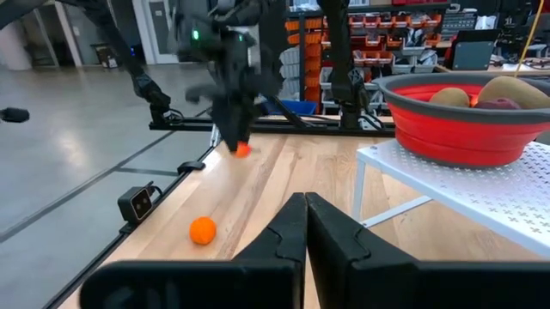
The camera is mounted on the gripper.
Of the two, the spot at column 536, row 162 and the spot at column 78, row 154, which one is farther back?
The spot at column 78, row 154.
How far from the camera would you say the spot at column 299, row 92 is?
279.6 cm.
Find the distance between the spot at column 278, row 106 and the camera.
78.8 cm.
